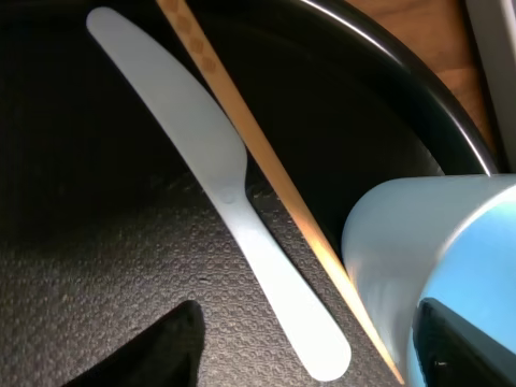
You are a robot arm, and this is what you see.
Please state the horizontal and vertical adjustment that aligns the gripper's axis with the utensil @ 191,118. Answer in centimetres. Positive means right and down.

[-4.3, -4.1]

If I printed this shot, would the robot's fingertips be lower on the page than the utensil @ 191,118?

yes

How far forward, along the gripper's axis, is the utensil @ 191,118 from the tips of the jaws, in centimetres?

5.6

